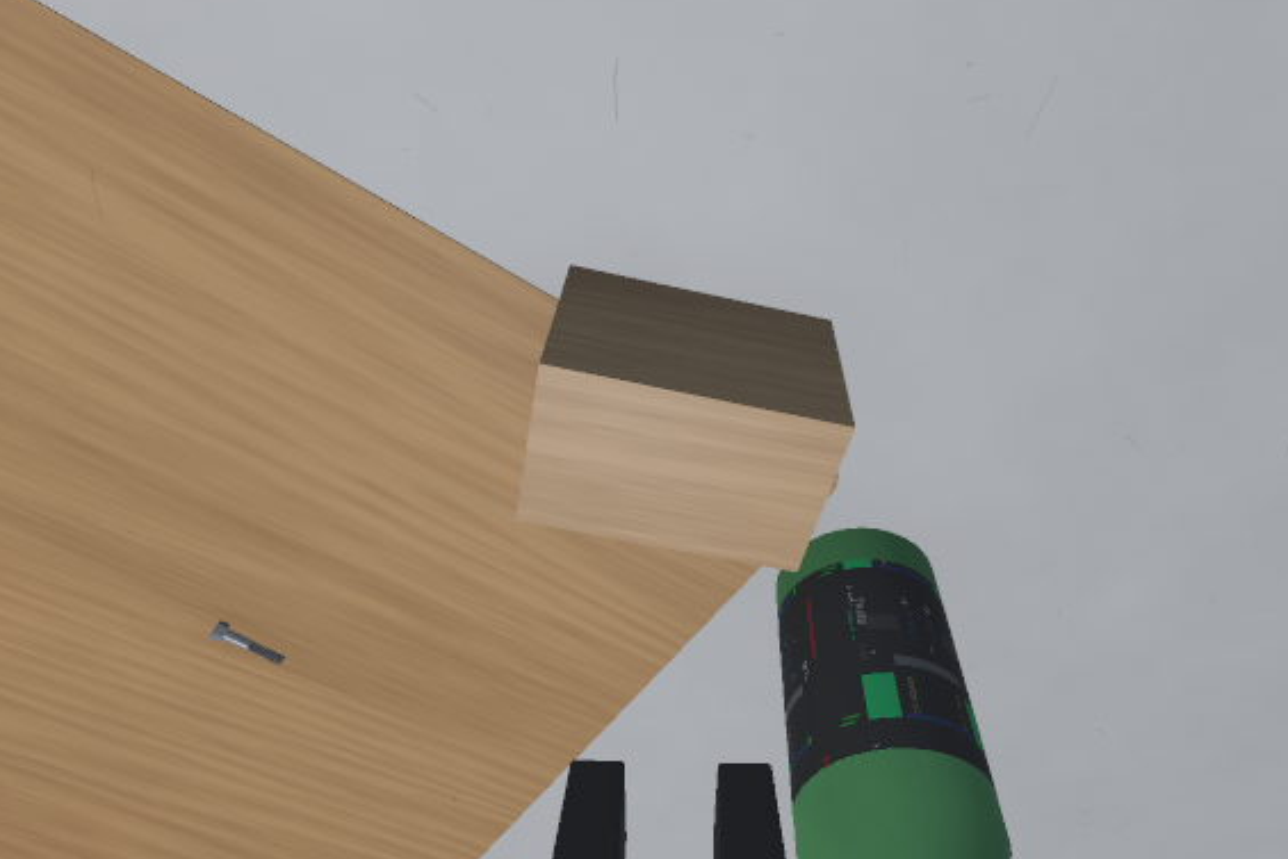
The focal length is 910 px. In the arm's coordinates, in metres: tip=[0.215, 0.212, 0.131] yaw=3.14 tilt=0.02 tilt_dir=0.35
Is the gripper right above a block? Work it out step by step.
Block: at (685, 420)
Spot straight below the gripper: (687, 416)
Gap right in the picture ≈ 0.000 m
Gap up in the picture ≈ -0.001 m
Picture right, in the arm's axes = (cos(yaw), sin(yaw)) = (cos(3.14), sin(3.14)) = (-1.000, 0.002)
Picture up, in the arm's axes = (-sin(yaw), cos(yaw)) = (-0.002, -1.000)
Move = gap right × picture right + gap up × picture up = 0.000 × (-1.000, 0.002) + (-0.001) × (-0.002, -1.000) = (0.000, 0.001) m
New position = tip + move = (0.215, 0.212) + (0.000, 0.001) = (0.215, 0.213) m
Length of the move = √(0.000² + 0.001²) = 0.001 m
Lined up (within 0.02 m)? 0.001 < 0.02, so yes
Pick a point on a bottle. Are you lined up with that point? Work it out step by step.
Bottle: at (887, 764)
Spot straight below the gripper: (687, 416)
Gap right in the picture ≈ 0.052 m
Gap up in the picture ≈ -0.077 m
Picture right, in the arm's axes = (cos(yaw), sin(yaw)) = (cos(3.14), sin(3.14)) = (-1.000, 0.002)
Picture up, in the arm's axes = (-sin(yaw), cos(yaw)) = (-0.002, -1.000)
Move = gap right × picture right + gap up × picture up = 0.052 × (-1.000, 0.002) + (-0.077) × (-0.002, -1.000) = (-0.052, 0.077) m
New position = tip + move = (0.215, 0.212) + (-0.052, 0.077) = (0.163, 0.289) m
Length of the move = √((-0.052)² + 0.077²) = 0.093 m
Lined up (within 0.02 m)? 0.093 ≥ 0.02, so no
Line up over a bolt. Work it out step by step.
Bolt: at (245, 643)
Spot straight below the gripper: (687, 416)
Gap right in the picture ≈ -0.159 m
Gap up in the picture ≈ -0.136 m
Picture right, in the arm's axes = (cos(yaw), sin(yaw)) = (cos(3.14), sin(3.14)) = (-1.000, 0.002)
Picture up, in the arm's axes = (-sin(yaw), cos(yaw)) = (-0.002, -1.000)
Move = gap right × picture right + gap up × picture up = -0.159 × (-1.000, 0.002) + (-0.136) × (-0.002, -1.000) = (0.159, 0.136) m
New position = tip + move = (0.215, 0.212) + (0.159, 0.136) = (0.374, 0.348) m
Length of the move = √(0.159² + 0.136²) = 0.209 m
Already lined up (within 0.02 m)? 0.209 ≥ 0.02, so no
